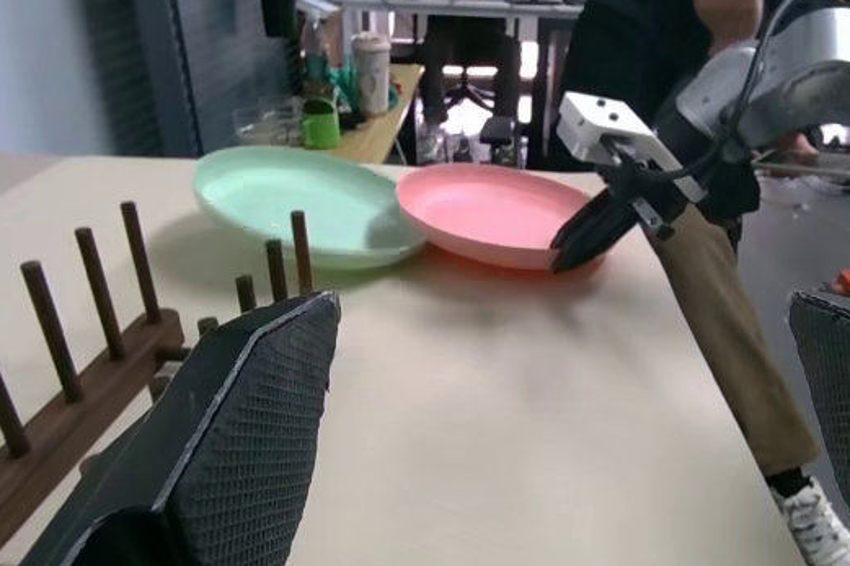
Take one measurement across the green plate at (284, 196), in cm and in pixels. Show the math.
True size ~ 20.4 cm
Opposite edges: (197, 166), (421, 244)
Apparent size = sqrt((421 - 197)**2 + (244 - 166)**2) = 237 px
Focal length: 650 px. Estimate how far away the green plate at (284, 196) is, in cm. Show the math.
Depth = focal length * true size / apparent size = 650 * 20.4 / 237 = 55.9 cm
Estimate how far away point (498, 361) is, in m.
0.409
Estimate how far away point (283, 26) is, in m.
1.045
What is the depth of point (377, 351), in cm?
41.1
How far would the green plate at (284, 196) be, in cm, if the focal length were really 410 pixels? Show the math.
Depth = focal length * true size / apparent size = 410 * 20.4 / 237 = 35.3 cm
